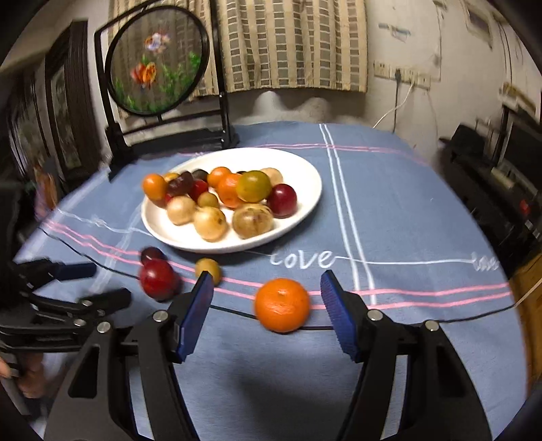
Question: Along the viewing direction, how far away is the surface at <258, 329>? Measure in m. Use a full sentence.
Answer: The surface at <258, 329> is at a depth of 0.158 m.

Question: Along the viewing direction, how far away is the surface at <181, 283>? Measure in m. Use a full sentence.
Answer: The surface at <181, 283> is at a depth of 0.199 m.

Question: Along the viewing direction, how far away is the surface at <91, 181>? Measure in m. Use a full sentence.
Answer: The surface at <91, 181> is at a depth of 0.439 m.

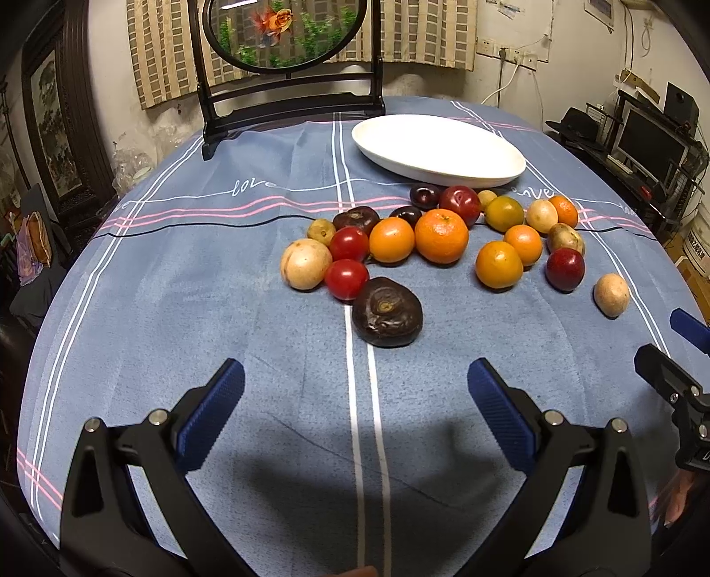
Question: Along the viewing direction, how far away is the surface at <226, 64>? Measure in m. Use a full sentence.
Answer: The surface at <226, 64> is at a depth of 0.722 m.

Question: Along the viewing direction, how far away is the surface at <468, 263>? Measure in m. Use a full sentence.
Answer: The surface at <468, 263> is at a depth of 0.223 m.

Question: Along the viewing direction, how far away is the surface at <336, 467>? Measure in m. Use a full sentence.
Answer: The surface at <336, 467> is at a depth of 0.121 m.

